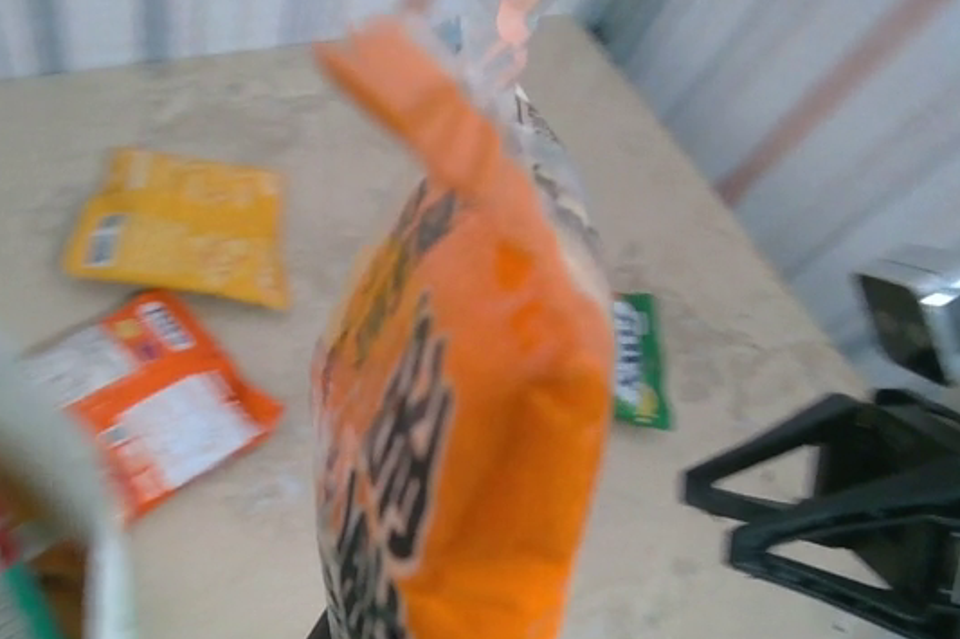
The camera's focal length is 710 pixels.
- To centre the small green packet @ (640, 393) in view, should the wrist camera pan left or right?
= right
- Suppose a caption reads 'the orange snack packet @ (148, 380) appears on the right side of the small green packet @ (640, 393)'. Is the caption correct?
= no
